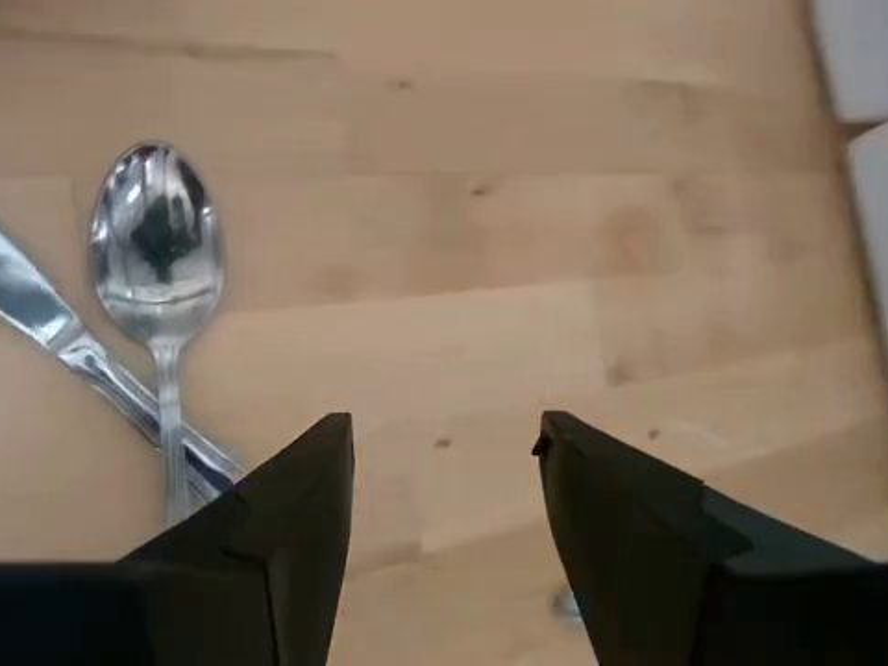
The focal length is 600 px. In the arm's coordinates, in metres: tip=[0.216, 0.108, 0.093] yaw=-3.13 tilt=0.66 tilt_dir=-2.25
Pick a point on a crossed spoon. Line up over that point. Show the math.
Crossed spoon: pixel (165, 241)
Going straight down, the gripper lands at: (284, 435)
Gap right in the picture ≈ -0.042 m
Gap up in the picture ≈ 0.055 m
Picture right, in the arm's axes = (cos(yaw), sin(yaw)) = (cos(-3.13), sin(-3.13)) = (-1.000, -0.012)
Picture up, in the arm's axes = (-sin(yaw), cos(yaw)) = (0.012, -1.000)
Move = gap right * picture right + gap up * picture up = -0.042 * (-1.000, -0.012) + 0.055 * (0.012, -1.000) = (0.043, -0.054) m
Target = tip + move = (0.216, 0.108) + (0.043, -0.054) = (0.259, 0.054) m
Length of the move = sqrt(0.043^2 + (-0.054)^2) = 0.069 m
Lined up before moving (within 0.02 m)? 0.069 >= 0.02, so no
